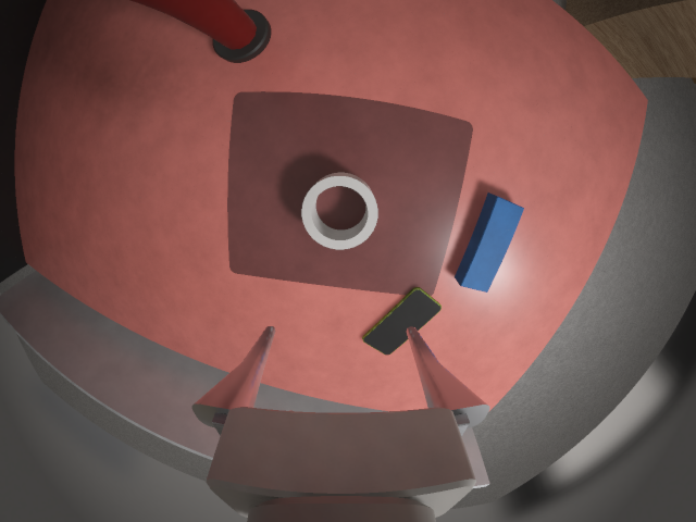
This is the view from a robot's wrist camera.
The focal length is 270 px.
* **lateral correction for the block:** right 23.0 centimetres
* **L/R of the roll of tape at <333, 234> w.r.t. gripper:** left
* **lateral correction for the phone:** right
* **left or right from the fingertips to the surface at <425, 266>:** right
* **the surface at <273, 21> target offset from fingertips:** left 10.1 centimetres, then up 31.6 centimetres, then forward 27.4 centimetres
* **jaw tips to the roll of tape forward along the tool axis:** 25.2 centimetres
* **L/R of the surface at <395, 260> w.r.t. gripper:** right
